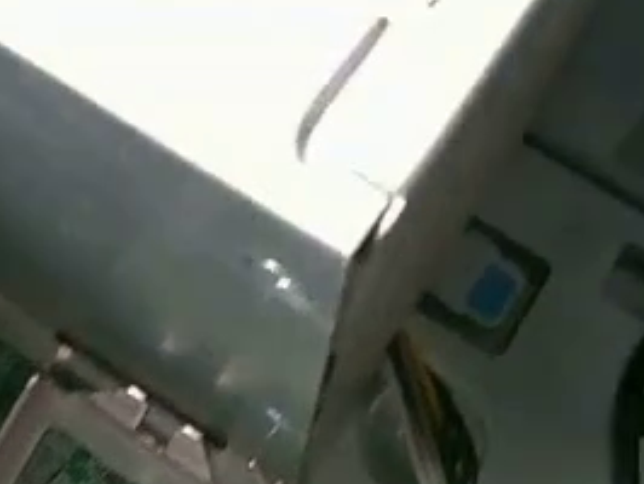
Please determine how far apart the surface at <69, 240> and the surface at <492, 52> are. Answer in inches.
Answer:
2.4 in.
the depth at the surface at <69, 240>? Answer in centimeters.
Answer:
10.9 cm.
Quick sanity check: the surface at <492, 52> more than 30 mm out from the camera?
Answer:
Yes.
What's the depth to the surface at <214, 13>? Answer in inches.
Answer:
2.5 in.
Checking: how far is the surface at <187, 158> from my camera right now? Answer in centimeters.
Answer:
6.0 cm.
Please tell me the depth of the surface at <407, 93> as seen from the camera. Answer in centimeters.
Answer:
6.2 cm.
